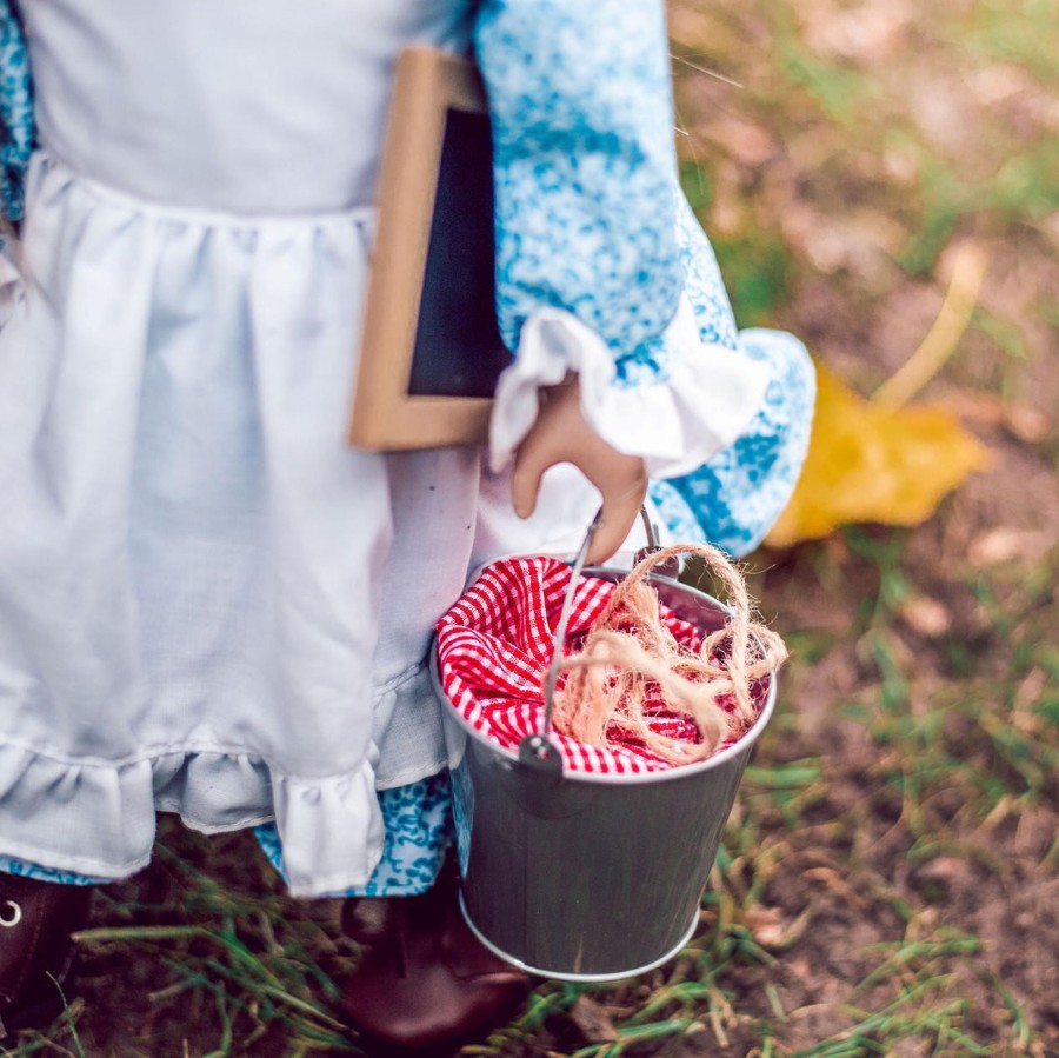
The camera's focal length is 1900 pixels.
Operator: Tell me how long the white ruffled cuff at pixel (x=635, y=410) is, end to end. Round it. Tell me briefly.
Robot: The physical length of the white ruffled cuff at pixel (x=635, y=410) comes to roughly 6 cm.
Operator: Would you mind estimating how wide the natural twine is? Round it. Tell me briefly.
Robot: The physical width of the natural twine comes out to 6 cm.
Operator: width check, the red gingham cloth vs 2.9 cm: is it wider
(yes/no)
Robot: yes
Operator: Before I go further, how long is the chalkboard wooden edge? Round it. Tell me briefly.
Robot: The actual length of the chalkboard wooden edge is close to 9 cm.
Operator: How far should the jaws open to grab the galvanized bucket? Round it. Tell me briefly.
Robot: The true width of the galvanized bucket is 9 cm.
